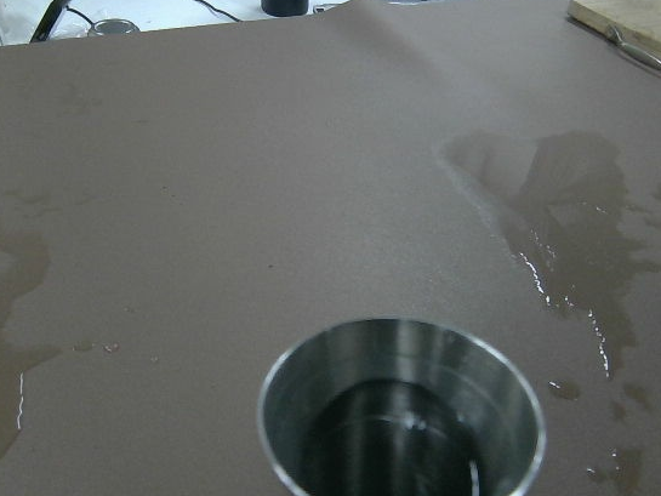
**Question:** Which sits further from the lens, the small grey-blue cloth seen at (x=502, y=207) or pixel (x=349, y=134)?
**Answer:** not in this picture

